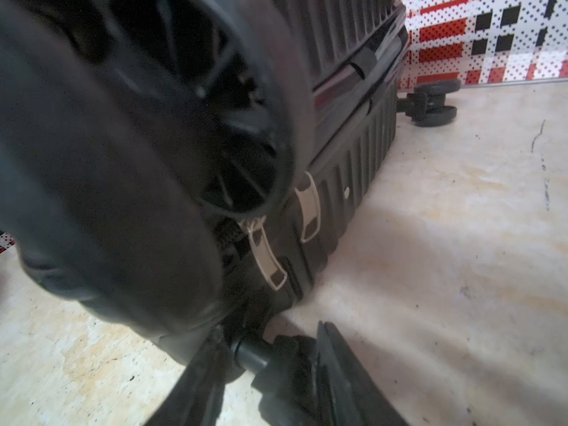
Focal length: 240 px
What depth would a depth sensor at the camera report for the spot at pixel column 289, row 305? Report lengths in millimeters. Tell me briefly.
Answer: Depth: 197 millimetres.
What depth would a depth sensor at the camera report for the spot at pixel column 149, row 363? Report lengths in millimeters. Tell me briefly.
Answer: Depth: 208 millimetres.
What depth would a depth sensor at the camera report for the spot at pixel column 295, row 258? Report lengths in millimeters. Tell me briefly.
Answer: Depth: 167 millimetres.
What depth would a depth sensor at the camera report for the spot at pixel column 482, row 266? Report lengths in millimeters. Tell me briefly.
Answer: Depth: 196 millimetres.
